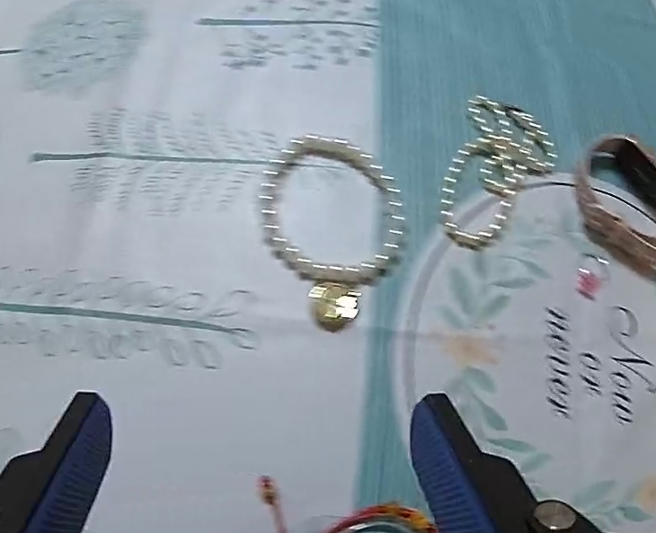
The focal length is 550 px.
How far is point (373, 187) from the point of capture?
27.2cm

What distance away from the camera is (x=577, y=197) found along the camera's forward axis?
0.922 ft

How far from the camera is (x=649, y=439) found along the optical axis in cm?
23.7

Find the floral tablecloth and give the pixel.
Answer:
(94, 228)

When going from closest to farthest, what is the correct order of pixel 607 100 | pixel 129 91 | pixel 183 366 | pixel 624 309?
pixel 183 366, pixel 624 309, pixel 129 91, pixel 607 100

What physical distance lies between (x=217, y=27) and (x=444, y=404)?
0.890 ft

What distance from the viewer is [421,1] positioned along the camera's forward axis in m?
0.326

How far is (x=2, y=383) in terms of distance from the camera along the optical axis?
0.221 metres

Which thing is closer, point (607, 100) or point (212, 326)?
point (212, 326)

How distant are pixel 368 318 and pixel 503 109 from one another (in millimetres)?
148

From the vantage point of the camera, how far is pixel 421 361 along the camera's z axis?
0.796ft

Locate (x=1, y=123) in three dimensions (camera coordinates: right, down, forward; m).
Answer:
(-0.187, -0.084, 0.272)

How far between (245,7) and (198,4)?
3.0 centimetres

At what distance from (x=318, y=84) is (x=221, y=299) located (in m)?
0.132

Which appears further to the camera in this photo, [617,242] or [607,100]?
[607,100]

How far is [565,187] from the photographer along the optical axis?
0.283 m

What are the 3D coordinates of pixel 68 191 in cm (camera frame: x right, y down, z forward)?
(-13.2, -3.9, 25.9)

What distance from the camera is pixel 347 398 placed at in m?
0.234
